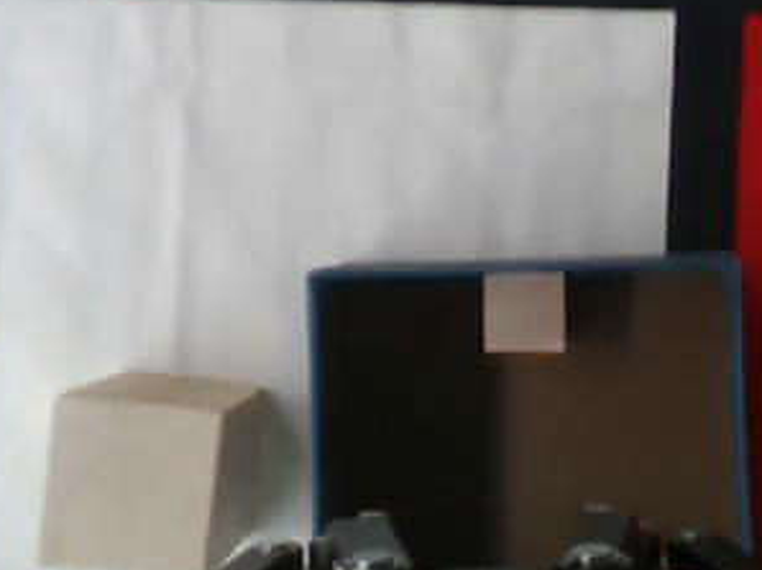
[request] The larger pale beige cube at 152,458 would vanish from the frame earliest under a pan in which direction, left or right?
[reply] Right
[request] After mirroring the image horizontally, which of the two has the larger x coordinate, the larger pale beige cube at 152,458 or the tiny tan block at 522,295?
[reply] The larger pale beige cube
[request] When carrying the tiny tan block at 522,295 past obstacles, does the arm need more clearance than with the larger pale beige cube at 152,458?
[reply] No
